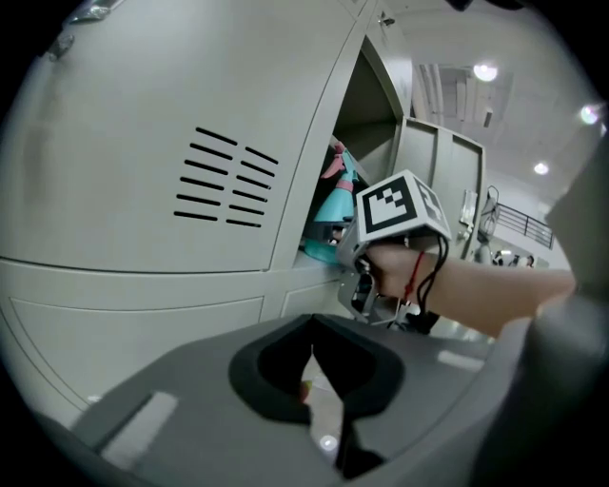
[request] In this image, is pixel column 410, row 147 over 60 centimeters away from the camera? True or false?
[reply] false
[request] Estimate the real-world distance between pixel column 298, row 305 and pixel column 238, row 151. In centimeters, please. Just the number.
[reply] 19.1
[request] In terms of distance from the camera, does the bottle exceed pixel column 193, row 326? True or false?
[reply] true
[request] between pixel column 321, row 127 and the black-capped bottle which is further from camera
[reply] not in this picture
